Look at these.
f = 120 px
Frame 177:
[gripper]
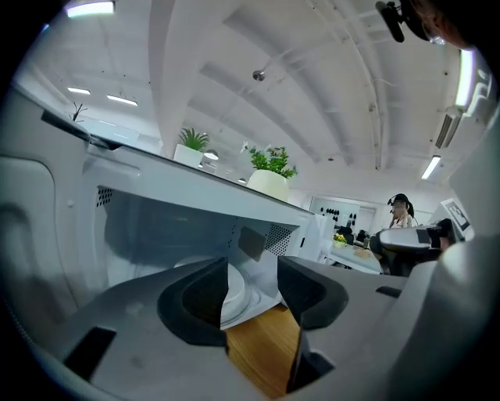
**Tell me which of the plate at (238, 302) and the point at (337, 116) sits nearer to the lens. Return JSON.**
{"answer": "plate at (238, 302)"}

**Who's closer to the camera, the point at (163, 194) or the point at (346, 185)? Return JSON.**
{"answer": "point at (163, 194)"}

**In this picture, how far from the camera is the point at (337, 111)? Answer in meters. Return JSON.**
{"answer_m": 2.11}

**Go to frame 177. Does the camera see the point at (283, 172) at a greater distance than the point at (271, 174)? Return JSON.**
{"answer": true}

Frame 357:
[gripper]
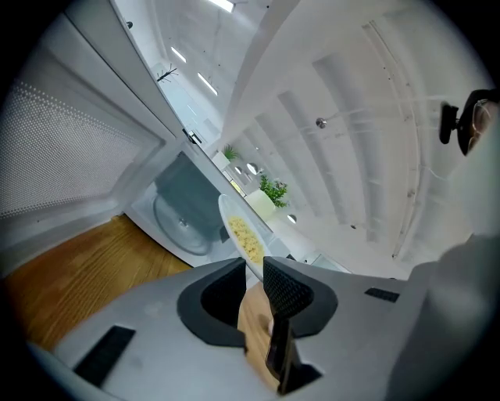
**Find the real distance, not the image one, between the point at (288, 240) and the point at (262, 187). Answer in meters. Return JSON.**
{"answer_m": 5.76}

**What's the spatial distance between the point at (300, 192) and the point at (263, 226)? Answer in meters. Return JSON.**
{"answer_m": 5.50}

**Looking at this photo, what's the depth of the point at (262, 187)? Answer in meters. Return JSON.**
{"answer_m": 0.45}

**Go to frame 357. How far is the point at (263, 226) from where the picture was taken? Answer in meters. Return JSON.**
{"answer_m": 0.33}

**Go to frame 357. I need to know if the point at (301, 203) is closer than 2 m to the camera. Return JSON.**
{"answer": false}

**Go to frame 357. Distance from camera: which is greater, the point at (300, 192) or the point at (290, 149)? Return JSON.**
{"answer": "point at (300, 192)"}

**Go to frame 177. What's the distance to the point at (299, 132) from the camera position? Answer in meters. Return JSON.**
{"answer_m": 3.45}

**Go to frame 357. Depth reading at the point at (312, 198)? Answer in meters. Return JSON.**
{"answer_m": 4.86}

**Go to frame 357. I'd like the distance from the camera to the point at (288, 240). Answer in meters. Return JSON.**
{"answer_m": 5.55}

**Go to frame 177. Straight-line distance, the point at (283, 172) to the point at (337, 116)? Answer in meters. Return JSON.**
{"answer_m": 3.54}

